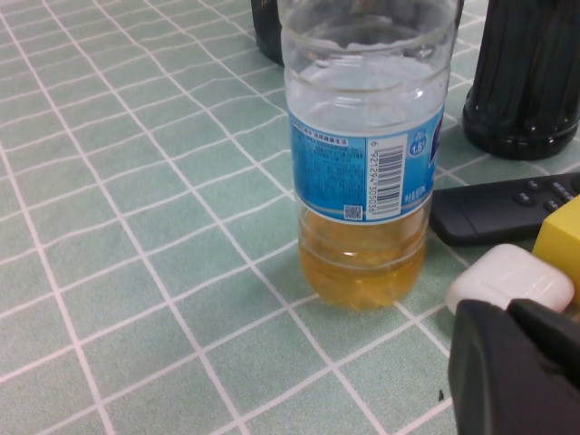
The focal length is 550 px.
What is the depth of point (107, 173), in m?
0.373
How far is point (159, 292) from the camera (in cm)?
29.1
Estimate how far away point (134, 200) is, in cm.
35.0
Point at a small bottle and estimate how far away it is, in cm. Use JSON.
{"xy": [367, 61], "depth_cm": 18.5}
